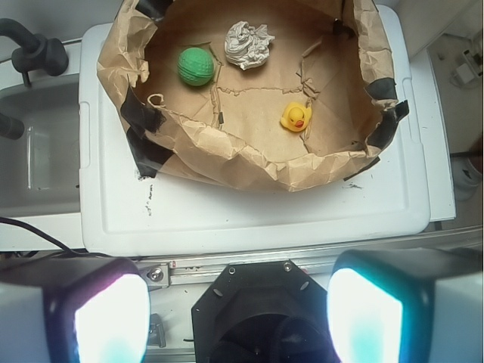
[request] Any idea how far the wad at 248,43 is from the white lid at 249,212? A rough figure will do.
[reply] 0.19 m
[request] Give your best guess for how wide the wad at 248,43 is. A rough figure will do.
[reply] 0.05 m
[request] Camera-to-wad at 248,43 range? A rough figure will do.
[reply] 0.28 m
